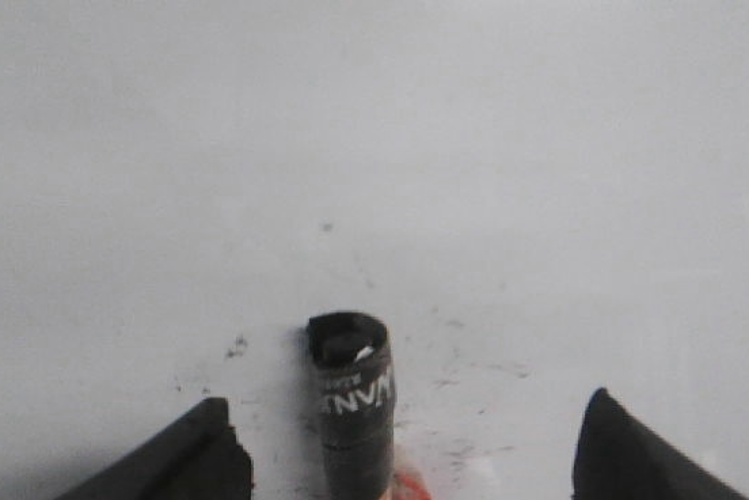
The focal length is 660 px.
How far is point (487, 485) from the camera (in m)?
0.206
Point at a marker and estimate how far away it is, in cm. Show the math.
Position in the image: (349, 343)
Edges: (328, 487), (391, 479)
Span in pixels = √((391 − 328)² + (487 − 479)²) = 64 px
True span ≈ 1.6 cm
Depth = focal length × true span / span in pixels = 660 × 1.6 / 64 = 16.5 cm
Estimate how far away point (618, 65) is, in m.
0.155
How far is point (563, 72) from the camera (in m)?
0.155
